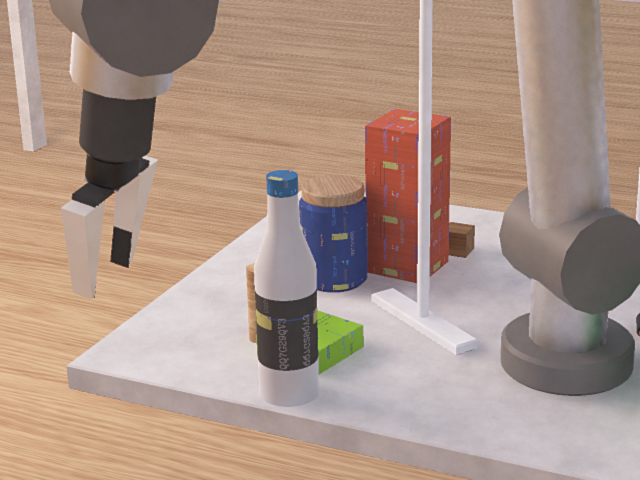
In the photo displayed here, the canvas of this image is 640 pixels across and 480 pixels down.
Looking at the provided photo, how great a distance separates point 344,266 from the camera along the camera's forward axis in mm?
1548

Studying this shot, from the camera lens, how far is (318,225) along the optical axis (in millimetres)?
1531

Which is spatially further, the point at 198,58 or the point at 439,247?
the point at 198,58

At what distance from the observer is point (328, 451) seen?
8.030ft

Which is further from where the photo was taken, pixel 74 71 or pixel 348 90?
pixel 348 90

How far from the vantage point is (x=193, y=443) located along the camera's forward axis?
2483 mm

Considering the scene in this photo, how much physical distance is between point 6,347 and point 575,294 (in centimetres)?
183.1

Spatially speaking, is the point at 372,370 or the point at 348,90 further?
the point at 348,90

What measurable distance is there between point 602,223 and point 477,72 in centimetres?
358.8

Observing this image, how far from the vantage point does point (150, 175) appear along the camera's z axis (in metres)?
1.135

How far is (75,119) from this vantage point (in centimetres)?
437.1

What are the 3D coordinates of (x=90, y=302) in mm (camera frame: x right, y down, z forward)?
(-524, 143, 3063)

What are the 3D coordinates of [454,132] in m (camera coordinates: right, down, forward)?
(0.417, -0.333, 4.164)

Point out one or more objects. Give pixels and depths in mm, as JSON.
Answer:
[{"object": "box", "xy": [401, 193], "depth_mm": 1552}, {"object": "jar", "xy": [335, 230], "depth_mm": 1529}]

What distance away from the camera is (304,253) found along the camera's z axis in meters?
1.275

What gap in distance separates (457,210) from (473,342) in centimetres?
41.0

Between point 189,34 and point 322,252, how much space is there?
23.26 inches

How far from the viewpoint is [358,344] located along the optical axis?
1.424 meters
